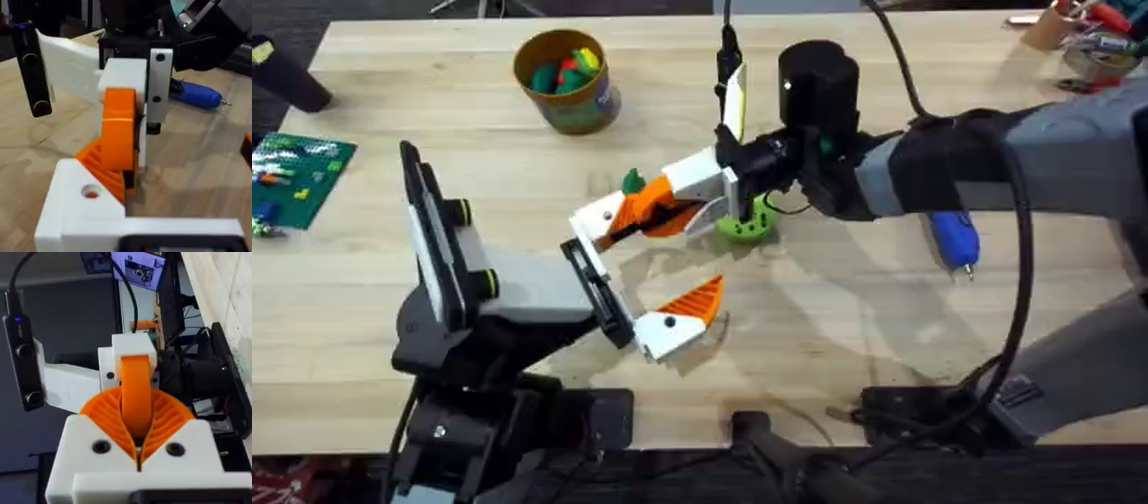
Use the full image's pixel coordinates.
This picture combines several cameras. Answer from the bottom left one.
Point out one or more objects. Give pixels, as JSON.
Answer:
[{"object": "holder", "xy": [132, 345]}]

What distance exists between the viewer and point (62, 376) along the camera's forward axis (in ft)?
1.018

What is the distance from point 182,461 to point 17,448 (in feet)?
6.434

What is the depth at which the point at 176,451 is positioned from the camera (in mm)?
125

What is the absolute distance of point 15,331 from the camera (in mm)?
316

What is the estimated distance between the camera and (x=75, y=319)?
225.2 centimetres

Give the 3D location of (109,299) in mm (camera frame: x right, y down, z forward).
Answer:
(-149, -720, 2329)

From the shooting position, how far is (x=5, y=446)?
6.080 feet

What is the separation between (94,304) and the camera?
2.308 metres

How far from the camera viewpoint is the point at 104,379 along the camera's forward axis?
0.265 m

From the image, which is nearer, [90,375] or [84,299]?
[90,375]

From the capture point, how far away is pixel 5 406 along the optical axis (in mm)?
1964

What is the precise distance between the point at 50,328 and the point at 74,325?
20.4 cm

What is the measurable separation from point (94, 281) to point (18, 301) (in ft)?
7.462

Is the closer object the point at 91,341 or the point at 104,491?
the point at 104,491

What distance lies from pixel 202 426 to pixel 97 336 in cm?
209.9

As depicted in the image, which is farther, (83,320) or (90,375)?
(83,320)

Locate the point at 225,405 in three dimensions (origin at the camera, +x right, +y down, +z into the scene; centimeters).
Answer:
(16.2, 4.5, 41.2)
